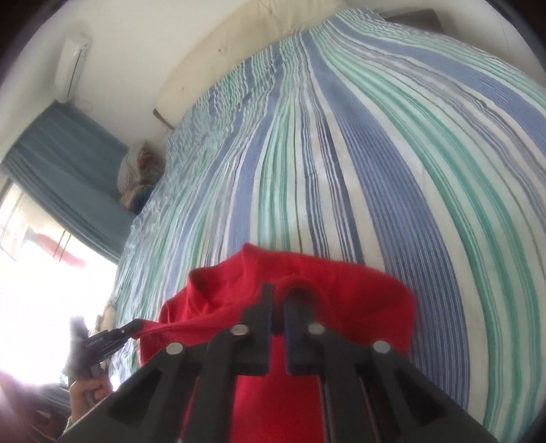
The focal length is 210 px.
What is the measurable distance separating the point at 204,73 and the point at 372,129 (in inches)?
55.78

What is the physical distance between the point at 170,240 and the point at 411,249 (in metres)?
0.537

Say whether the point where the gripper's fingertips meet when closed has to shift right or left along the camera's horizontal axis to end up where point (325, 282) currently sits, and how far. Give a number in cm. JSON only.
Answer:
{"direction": "right", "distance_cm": 3.5}

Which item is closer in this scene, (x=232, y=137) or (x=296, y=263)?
(x=296, y=263)

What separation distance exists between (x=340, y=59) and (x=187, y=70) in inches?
47.87

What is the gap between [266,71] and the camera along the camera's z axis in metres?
0.837

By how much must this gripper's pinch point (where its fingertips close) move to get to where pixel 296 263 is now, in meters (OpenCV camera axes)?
(0.017, -0.011, 0.050)

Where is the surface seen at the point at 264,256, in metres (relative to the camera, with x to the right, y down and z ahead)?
(-0.010, 0.021, 0.203)

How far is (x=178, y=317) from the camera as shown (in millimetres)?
292

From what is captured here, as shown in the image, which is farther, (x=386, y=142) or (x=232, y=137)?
(x=232, y=137)

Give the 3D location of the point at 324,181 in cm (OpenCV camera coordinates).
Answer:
(5.3, -5.8, 22.2)

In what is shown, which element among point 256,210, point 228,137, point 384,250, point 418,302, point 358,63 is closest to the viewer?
point 418,302

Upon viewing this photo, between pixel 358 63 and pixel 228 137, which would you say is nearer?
pixel 358 63

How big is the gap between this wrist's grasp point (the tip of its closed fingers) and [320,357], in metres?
0.066

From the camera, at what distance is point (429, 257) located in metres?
0.121

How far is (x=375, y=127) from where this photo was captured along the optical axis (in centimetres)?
21.0

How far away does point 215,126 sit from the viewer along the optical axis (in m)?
0.973

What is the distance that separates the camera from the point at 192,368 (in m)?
0.062

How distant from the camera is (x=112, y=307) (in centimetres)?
70.4

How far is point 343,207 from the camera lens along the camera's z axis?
18.8 centimetres

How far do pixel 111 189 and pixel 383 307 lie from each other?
8.148 ft

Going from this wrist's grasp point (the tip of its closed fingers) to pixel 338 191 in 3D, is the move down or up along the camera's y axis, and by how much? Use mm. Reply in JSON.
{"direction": "up", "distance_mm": 79}

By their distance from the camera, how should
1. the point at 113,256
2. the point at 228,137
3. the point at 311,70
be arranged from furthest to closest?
1. the point at 113,256
2. the point at 228,137
3. the point at 311,70

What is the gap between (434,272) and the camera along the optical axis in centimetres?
11.4

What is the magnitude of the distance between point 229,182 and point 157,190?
1059 millimetres

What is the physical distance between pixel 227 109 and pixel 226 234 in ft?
3.229

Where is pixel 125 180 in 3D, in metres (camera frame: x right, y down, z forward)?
(-1.538, -0.546, 1.699)
